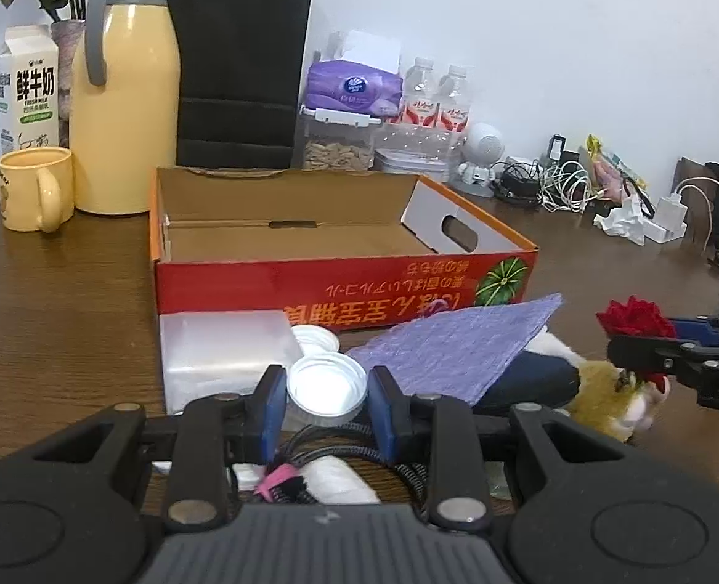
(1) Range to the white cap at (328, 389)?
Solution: 14cm.
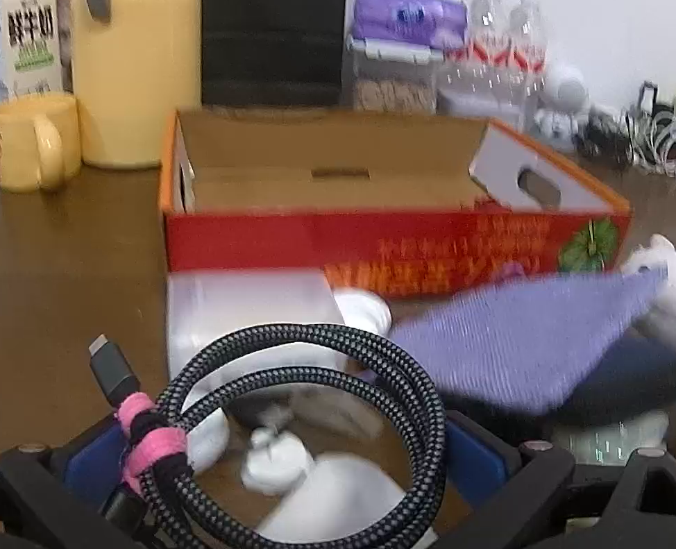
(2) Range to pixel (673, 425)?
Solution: 26cm.
